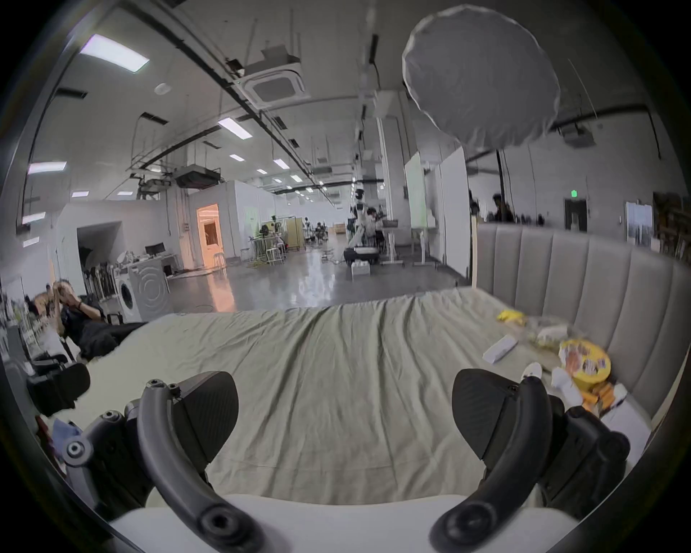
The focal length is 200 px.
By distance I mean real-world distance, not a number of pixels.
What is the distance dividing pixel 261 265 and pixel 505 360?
5848mm

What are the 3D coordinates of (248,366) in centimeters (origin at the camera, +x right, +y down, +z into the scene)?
(-30.2, 28.0, 55.3)

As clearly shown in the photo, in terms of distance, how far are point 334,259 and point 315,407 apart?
15.417 feet

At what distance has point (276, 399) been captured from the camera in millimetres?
425

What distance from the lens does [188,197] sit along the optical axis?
5.865 metres

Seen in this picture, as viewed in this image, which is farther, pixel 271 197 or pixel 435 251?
pixel 271 197

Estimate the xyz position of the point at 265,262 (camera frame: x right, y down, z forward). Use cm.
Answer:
(-238.9, -42.3, 580.3)

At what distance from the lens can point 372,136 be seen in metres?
5.898

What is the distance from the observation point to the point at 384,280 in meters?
3.102

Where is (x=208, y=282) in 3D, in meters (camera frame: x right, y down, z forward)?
(-3.393, 0.139, 4.346)

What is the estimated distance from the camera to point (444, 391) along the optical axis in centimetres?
39.8

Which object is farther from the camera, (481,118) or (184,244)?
(184,244)

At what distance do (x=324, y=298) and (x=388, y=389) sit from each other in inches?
91.35

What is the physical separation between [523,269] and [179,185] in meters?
8.192

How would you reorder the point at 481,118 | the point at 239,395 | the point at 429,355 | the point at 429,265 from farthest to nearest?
the point at 429,265 > the point at 481,118 > the point at 429,355 > the point at 239,395

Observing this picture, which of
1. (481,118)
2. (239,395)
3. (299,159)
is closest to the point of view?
(239,395)

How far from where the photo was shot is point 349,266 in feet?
13.560

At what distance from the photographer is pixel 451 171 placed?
2.475 meters

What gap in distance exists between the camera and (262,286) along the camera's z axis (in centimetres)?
361.6

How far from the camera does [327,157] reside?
6969mm

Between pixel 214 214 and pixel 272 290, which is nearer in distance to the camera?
pixel 272 290

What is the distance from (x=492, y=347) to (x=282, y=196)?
789.7cm

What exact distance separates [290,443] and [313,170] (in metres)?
8.179
